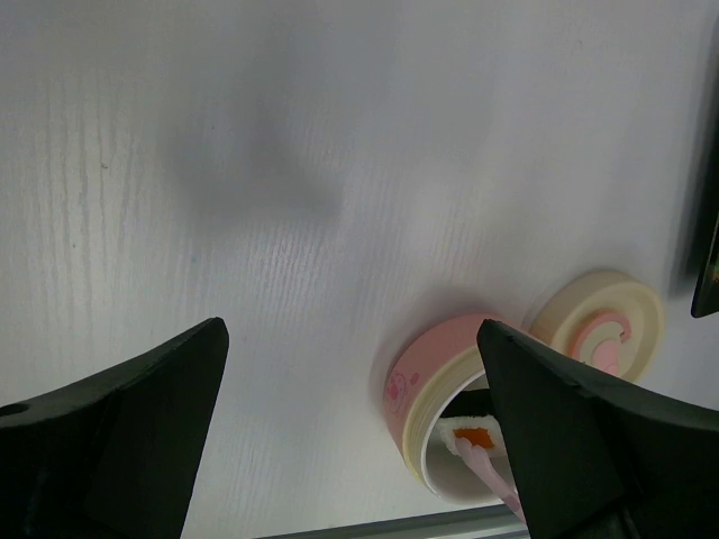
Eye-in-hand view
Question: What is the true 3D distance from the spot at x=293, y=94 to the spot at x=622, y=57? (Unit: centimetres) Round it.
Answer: 20

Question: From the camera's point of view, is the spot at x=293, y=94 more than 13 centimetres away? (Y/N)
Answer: Y

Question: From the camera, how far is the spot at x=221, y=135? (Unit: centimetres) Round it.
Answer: 20

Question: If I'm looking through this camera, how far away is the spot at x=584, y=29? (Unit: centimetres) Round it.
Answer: 24

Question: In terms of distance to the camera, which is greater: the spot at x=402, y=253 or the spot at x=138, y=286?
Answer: spot at x=402, y=253

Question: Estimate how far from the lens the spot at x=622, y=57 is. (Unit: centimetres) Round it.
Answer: 26

